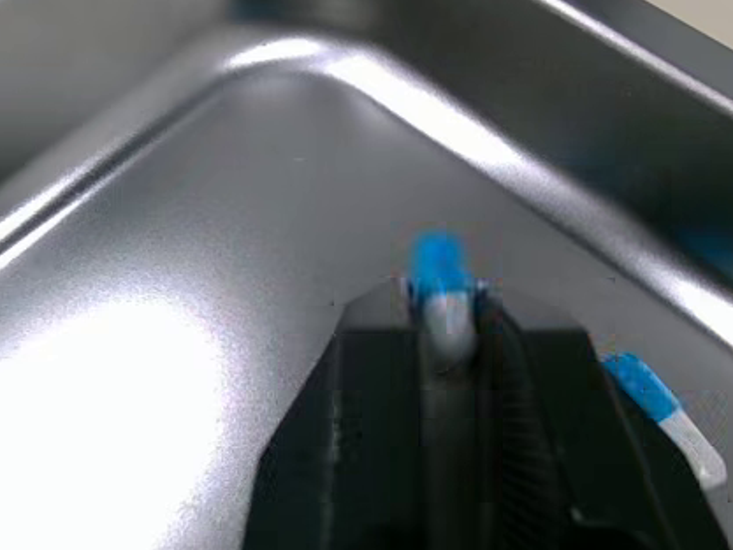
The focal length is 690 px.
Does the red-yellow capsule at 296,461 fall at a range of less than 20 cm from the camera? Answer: I don't see a red-yellow capsule.
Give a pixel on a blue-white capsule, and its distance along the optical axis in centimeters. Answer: 440,287, 10 cm
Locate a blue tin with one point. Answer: I'd need a view that shows the blue tin, and this one doesn't.
